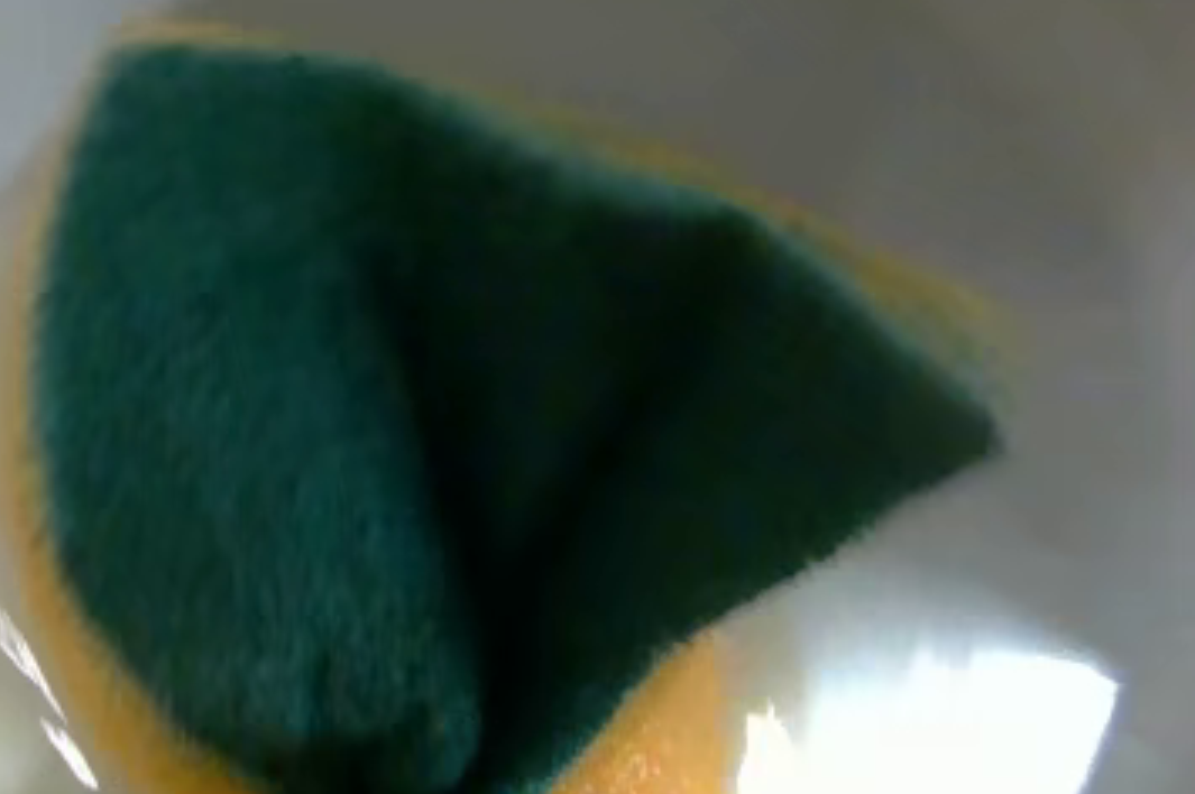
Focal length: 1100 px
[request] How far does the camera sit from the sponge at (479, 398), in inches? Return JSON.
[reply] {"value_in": 4.2}
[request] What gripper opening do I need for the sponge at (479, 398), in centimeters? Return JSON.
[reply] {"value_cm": 7.2}
